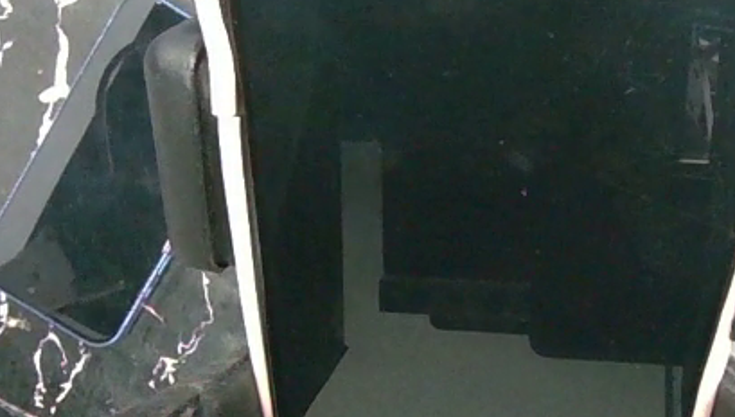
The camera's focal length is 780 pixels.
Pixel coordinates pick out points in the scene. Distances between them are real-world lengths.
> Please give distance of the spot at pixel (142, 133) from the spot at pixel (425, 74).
~284mm
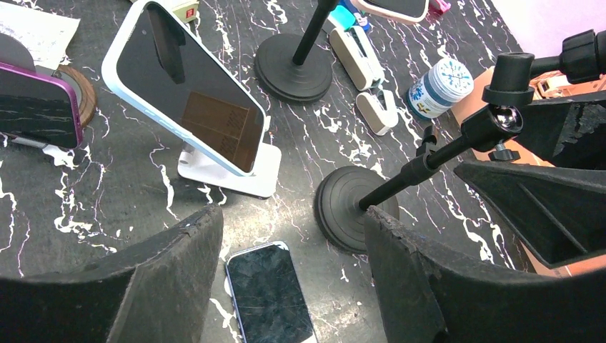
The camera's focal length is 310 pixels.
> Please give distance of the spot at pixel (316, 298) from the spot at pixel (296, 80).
~274mm
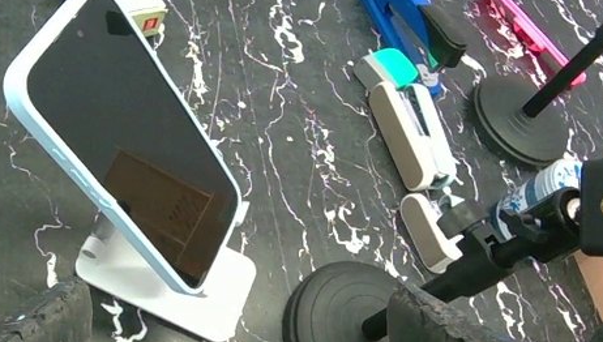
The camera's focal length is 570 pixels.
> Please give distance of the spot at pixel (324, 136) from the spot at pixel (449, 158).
~109mm
